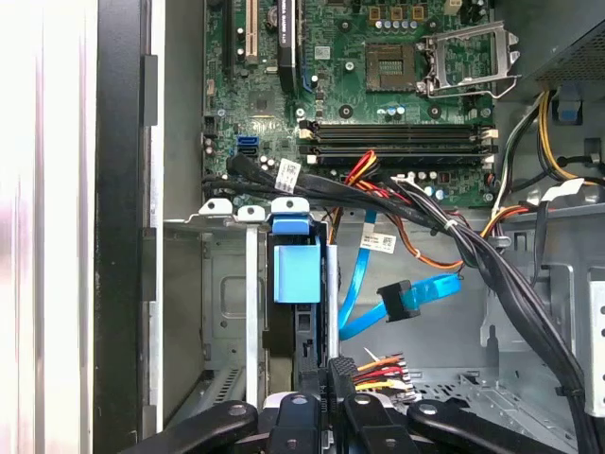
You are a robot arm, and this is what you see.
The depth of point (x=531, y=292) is 8.8 in.
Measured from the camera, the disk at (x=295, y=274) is 6.8 in away.
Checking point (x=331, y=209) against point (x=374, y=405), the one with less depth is point (x=374, y=405).
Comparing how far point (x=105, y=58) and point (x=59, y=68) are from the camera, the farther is point (x=59, y=68).
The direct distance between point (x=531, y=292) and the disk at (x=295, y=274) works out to 6.0 in.
